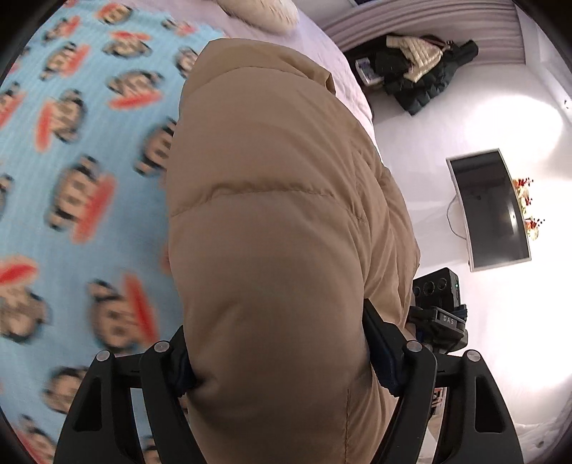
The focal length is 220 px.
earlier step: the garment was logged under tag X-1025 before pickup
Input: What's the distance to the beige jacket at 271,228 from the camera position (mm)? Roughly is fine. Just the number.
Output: 82
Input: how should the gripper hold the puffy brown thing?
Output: pinch a fold firmly, don't snag it
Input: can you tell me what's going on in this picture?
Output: a black gripper is up against a puffy brown piece of fabric that looks like a jacket, with patterned blue fabric behind it and a dark screen off to the right.
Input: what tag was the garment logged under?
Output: it was logged under tag X-1025.
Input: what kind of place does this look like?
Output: a room indoors, maybe a bedroom
